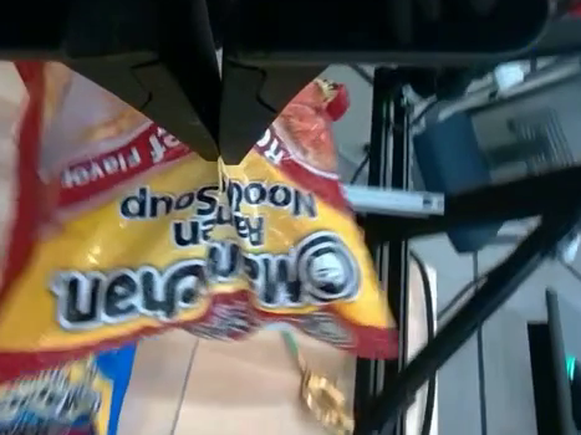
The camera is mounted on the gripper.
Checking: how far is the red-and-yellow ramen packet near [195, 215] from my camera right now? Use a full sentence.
Relative to the camera, the red-and-yellow ramen packet near [195, 215] sits at a depth of 11.9 centimeters.

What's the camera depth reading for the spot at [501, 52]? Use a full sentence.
In camera coordinates, the spot at [501, 52] has a depth of 3.5 centimeters.

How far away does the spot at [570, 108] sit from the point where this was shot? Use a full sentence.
The image puts the spot at [570, 108] at a depth of 160.8 centimeters.

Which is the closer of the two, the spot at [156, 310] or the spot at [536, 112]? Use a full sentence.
Checking the spot at [156, 310] against the spot at [536, 112], the one with less depth is the spot at [156, 310].

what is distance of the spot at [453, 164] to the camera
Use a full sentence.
The depth of the spot at [453, 164] is 161.4 centimeters.

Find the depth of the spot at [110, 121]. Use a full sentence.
In camera coordinates, the spot at [110, 121] has a depth of 12.0 centimeters.

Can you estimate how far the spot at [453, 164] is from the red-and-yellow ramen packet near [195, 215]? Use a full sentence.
From the red-and-yellow ramen packet near [195, 215] to the spot at [453, 164] it is 164.5 centimeters.

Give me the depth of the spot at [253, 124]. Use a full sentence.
The distance from the camera to the spot at [253, 124] is 7.9 centimeters.

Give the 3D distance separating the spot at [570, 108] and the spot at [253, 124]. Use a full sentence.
The estimated distance from the spot at [253, 124] to the spot at [570, 108] is 190.3 centimeters.

